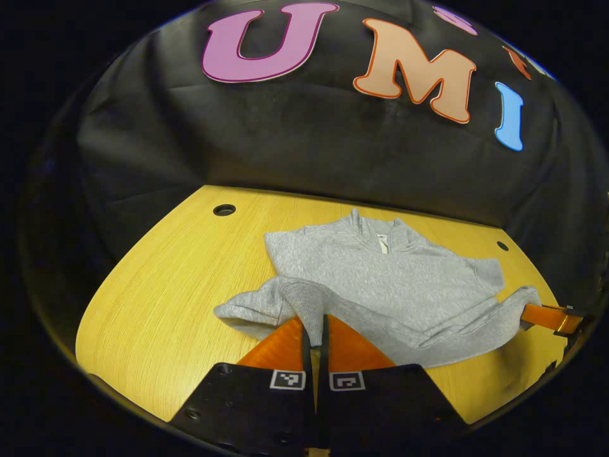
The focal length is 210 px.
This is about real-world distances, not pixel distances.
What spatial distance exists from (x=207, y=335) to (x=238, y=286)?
9.4 centimetres

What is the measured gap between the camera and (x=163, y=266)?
27.5 cm

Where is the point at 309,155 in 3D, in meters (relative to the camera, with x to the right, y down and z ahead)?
(0.011, -0.197, 0.456)

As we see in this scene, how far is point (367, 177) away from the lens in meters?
0.47

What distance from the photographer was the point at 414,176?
450 millimetres

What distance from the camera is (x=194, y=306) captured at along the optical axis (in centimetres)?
22.6

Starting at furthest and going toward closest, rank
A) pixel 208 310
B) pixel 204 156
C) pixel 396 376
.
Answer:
pixel 204 156
pixel 208 310
pixel 396 376

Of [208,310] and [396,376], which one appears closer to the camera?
[396,376]

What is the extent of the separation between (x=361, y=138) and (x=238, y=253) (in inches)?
14.94

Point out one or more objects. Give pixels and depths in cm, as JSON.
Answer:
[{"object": "yellow counter", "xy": [167, 298], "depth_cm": 22.6}, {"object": "grey garment", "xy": [382, 278], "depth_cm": 28.7}]

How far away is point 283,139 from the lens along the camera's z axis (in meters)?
0.43

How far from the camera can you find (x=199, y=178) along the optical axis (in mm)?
531

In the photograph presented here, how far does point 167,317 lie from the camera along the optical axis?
20.1 centimetres

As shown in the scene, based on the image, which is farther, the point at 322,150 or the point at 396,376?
the point at 322,150

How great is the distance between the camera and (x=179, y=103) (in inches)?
14.23

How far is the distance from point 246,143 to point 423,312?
534 millimetres

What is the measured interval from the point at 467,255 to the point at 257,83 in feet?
2.20

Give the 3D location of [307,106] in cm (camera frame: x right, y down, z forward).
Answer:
(0.1, -30.5, 37.5)
